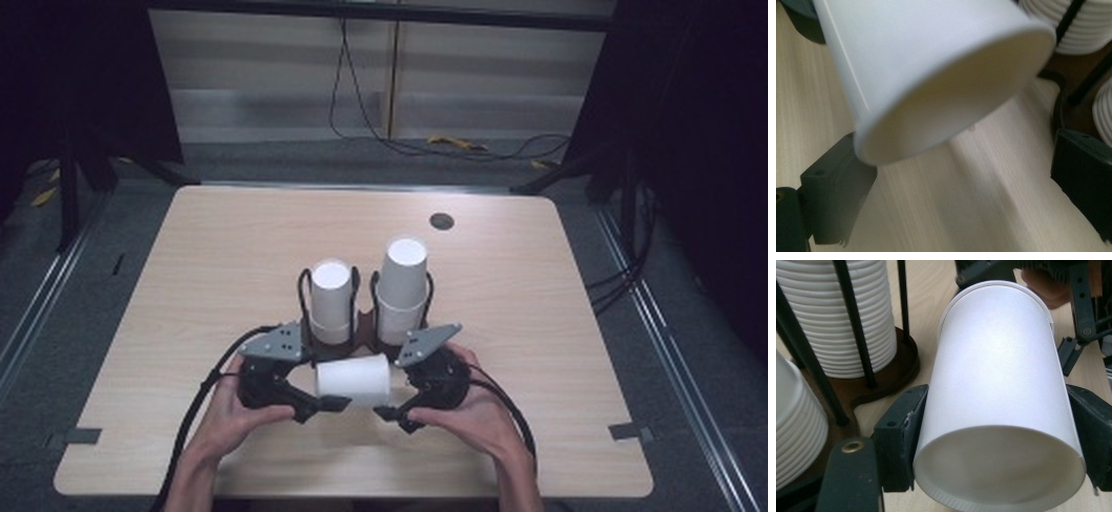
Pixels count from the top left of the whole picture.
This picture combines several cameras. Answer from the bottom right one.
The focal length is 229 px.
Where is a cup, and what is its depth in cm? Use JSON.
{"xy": [998, 412], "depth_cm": 6.0}
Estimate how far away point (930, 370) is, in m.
0.226
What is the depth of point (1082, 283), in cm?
14.0
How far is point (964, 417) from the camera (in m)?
0.062
